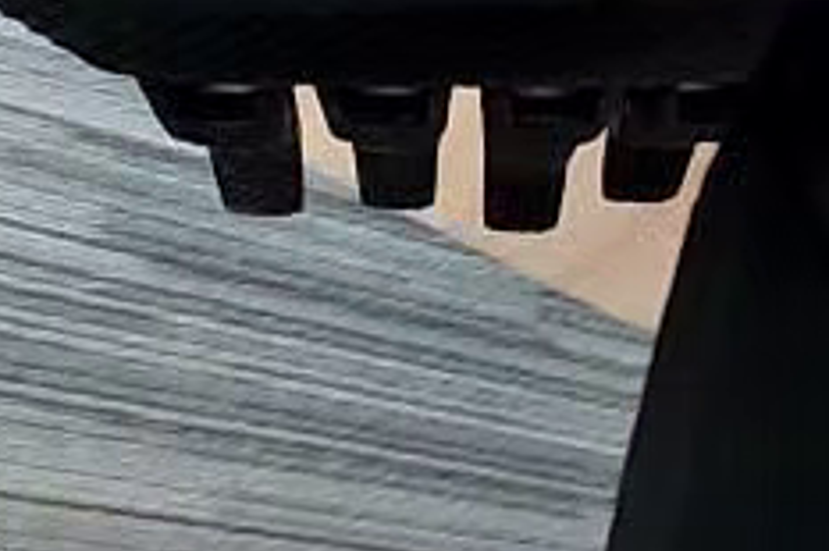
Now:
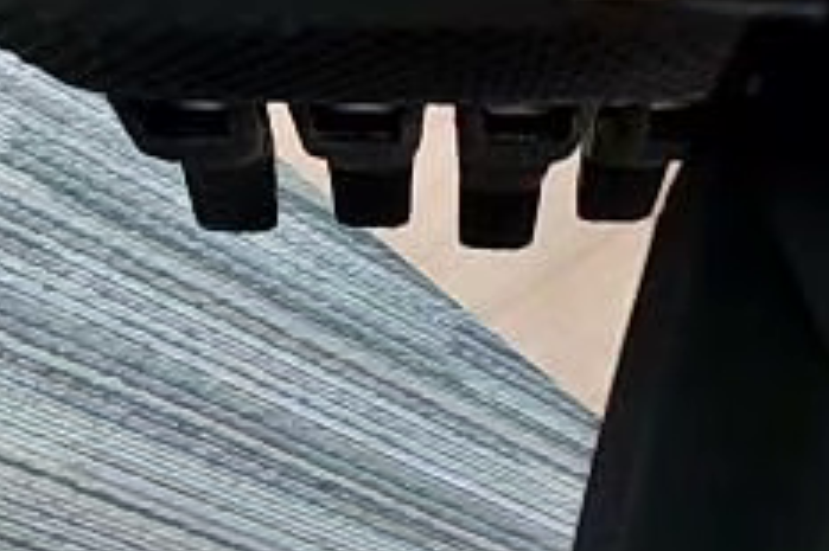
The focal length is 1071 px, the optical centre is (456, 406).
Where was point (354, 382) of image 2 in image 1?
[454, 370]
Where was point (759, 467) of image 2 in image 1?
on the gripper
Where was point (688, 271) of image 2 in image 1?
on the gripper
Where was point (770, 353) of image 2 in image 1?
on the gripper
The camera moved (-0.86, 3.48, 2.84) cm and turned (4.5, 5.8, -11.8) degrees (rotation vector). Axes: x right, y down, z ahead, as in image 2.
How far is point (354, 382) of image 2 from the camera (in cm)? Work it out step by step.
Match in image 1: (454, 370)
Lens distortion: small
With the camera's turn undone = (454, 370) rotated by (-4.5, -5.8, 11.8) degrees = (345, 443)
Parallax in y = 443 - 382 = 61 px
Pixels from centre = 443 - 406 = 37 px
Depth = (focal length * move down - pixels from centre * move ahead) / parallax = (1071 * 3.48 - 37 * 2.84) / 61 = (3727.08 - 105.08) / 61 = 3622 / 61 = 59.4 cm
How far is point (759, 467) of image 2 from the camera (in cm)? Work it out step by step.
Match in image 1: it moves with the camera, so can't triangulate
Depth ≈ 5.5 cm
